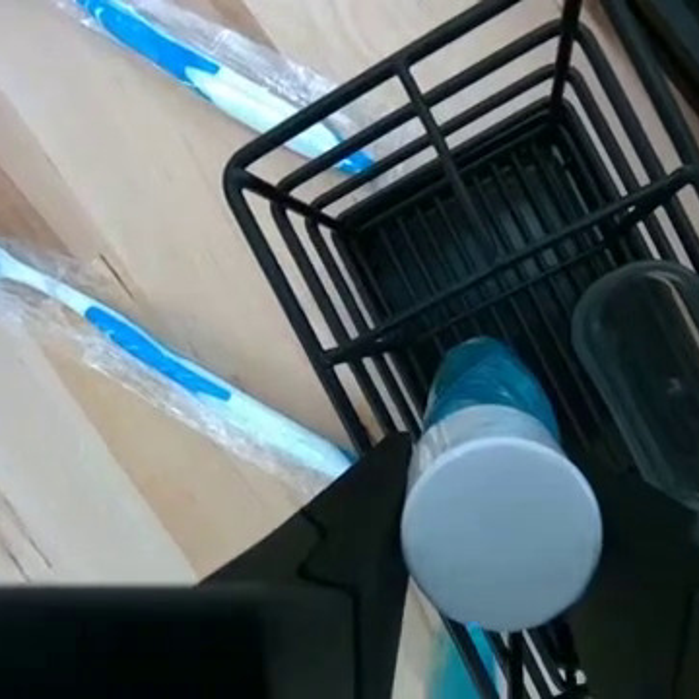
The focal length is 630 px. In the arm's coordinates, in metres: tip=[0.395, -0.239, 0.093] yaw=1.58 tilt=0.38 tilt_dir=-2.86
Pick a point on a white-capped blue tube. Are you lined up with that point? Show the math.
White-capped blue tube: at (499, 509)
Where the gripper would land: (479, 458)
Offset right in the picture ≈ 0.003 m
Offset up in the picture ≈ 0.001 m
Picture right, in the arm's axes = (cos(yaw), sin(yaw)) = (cos(1.58), sin(1.58)) = (-0.009, 1.000)
Picture up, in the arm's axes = (-sin(yaw), cos(yaw)) = (-1.000, -0.009)
Move = offset right × picture right + offset up × picture up = 0.003 × (-0.009, 1.000) + 0.001 × (-1.000, -0.009) = (-0.001, 0.003) m
New position = tip + move = (0.395, -0.239) + (-0.001, 0.003) = (0.394, -0.236) m
Distance to move = √((-0.001)² + 0.003²) = 0.003 m
Lined up (within 0.02 m)? 0.003 < 0.02, so yes
